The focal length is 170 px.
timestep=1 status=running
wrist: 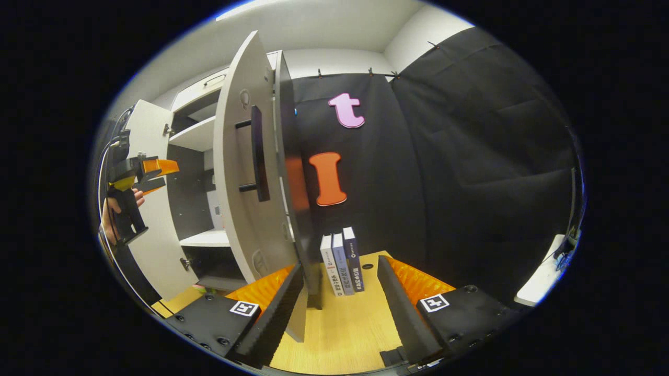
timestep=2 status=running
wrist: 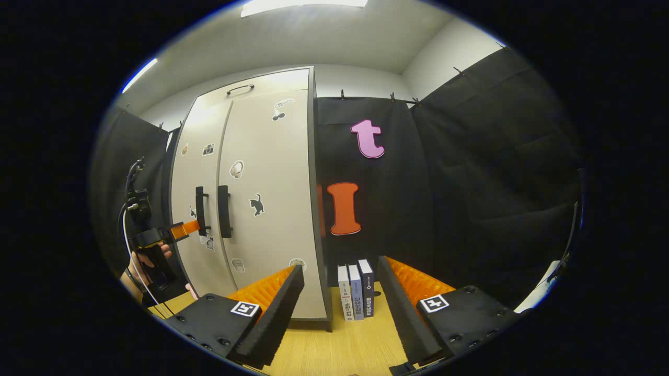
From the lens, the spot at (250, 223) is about 370 millimetres away.
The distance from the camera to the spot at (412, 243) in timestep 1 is 898 millimetres.
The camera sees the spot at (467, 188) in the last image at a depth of 680 millimetres.
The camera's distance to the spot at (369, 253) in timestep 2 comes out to 878 millimetres.
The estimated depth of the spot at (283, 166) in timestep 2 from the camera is 397 millimetres.
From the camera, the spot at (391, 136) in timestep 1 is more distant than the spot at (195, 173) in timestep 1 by 316 millimetres.
